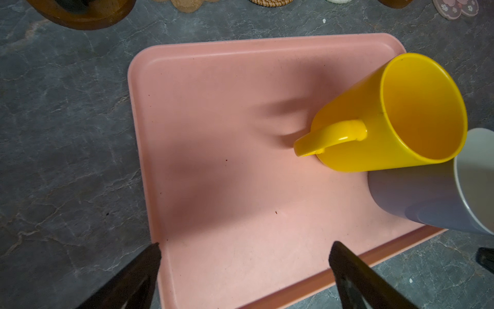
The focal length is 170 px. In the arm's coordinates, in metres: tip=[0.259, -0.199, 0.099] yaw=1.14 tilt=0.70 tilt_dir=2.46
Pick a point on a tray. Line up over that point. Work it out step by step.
Tray: at (251, 210)
Spot straight below the gripper: (226, 225)
Error right in the image ~ 0.026 m
Error up in the image ~ 0.012 m
Image right, in the arm's axes = (cos(yaw), sin(yaw)) = (cos(1.14), sin(1.14)) = (0.418, 0.909)
Image up, in the arm's axes = (-sin(yaw), cos(yaw)) = (-0.909, 0.418)
Move = error right * image right + error up * image up = 0.026 * (0.418, 0.909) + 0.012 * (-0.909, 0.418) = (0.000, 0.029) m
New position = tip + move = (0.259, -0.199) + (0.000, 0.029) = (0.259, -0.170) m
Length of the move = sqrt(0.000**2 + 0.029**2) = 0.029 m
Already lined up (within 0.02 m)? 0.029 >= 0.02, so no
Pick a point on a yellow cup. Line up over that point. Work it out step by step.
Yellow cup: at (381, 118)
Spot straight below the gripper: (226, 225)
Error right in the image ~ 0.096 m
Error up in the image ~ 0.076 m
Image right, in the arm's axes = (cos(yaw), sin(yaw)) = (cos(1.14), sin(1.14)) = (0.418, 0.909)
Image up, in the arm's axes = (-sin(yaw), cos(yaw)) = (-0.909, 0.418)
Move = error right * image right + error up * image up = 0.096 * (0.418, 0.909) + 0.076 * (-0.909, 0.418) = (-0.029, 0.119) m
New position = tip + move = (0.259, -0.199) + (-0.029, 0.119) = (0.230, -0.080) m
Length of the move = sqrt((-0.029)**2 + 0.119**2) = 0.122 m
Already lined up (within 0.02 m)? 0.122 >= 0.02, so no
